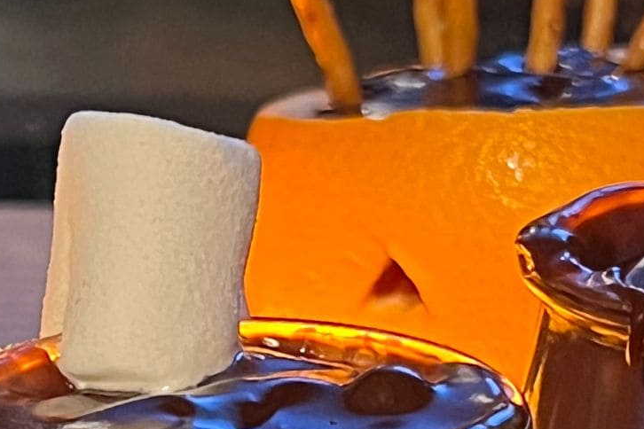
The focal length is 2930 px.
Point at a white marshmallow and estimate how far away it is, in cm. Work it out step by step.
Position in the image: (149, 251)
Opposite edges: (135, 390), (158, 120)
Apparent span = √((158 - 135)² + (390 - 120)²) = 271 px
True span ≈ 3.3 cm
Distance = focal length · true span / apparent span = 2930 · 3.3 / 271 = 35.7 cm
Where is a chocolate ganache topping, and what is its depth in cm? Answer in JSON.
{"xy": [549, 85], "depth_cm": 47.0}
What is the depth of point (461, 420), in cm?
34.4
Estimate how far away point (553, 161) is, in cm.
45.1
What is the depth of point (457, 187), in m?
0.456
